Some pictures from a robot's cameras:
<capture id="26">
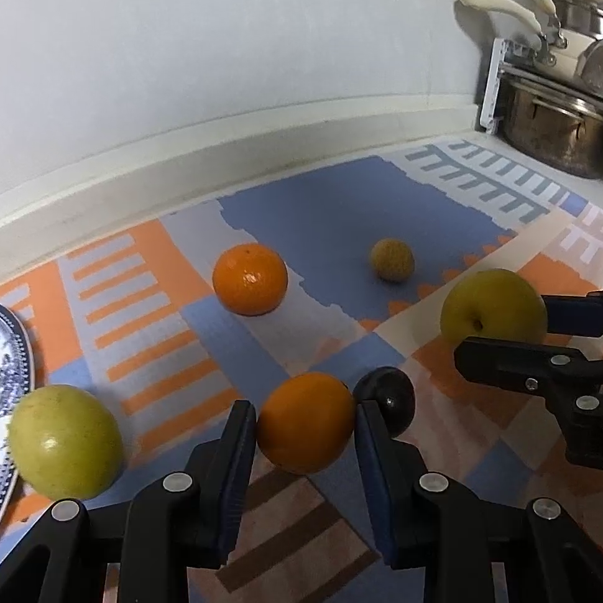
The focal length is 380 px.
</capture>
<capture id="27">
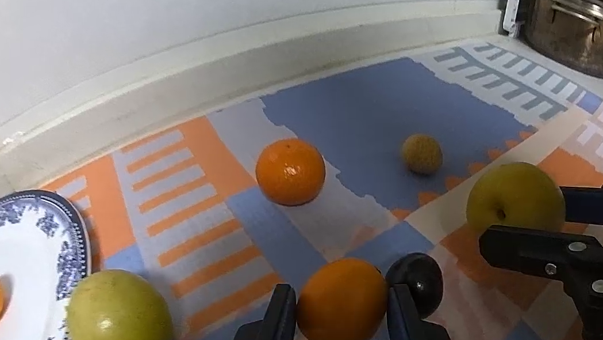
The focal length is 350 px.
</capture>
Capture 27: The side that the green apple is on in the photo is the left.
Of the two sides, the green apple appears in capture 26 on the left.
